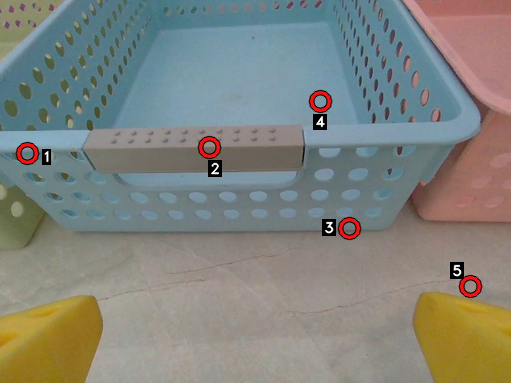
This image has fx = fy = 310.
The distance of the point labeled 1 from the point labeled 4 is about two hundred one millimetres.
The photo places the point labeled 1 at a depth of one hundred thirty millimetres.
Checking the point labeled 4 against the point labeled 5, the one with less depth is the point labeled 5.
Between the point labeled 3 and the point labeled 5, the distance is sixty-five millimetres.
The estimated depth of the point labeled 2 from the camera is one hundred nine millimetres.
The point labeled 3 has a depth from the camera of one hundred seventy-six millimetres.
